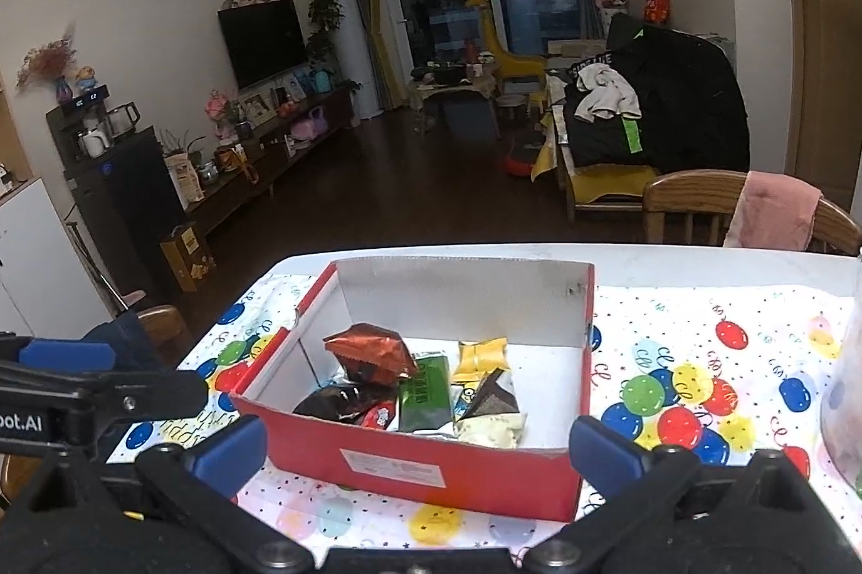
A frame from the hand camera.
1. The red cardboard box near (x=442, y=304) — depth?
50.7 centimetres
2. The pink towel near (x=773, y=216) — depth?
65.2 centimetres
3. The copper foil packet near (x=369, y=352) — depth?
40.9 centimetres
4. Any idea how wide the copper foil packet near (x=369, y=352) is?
5.9 centimetres
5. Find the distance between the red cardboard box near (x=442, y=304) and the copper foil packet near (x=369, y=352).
12.7 centimetres
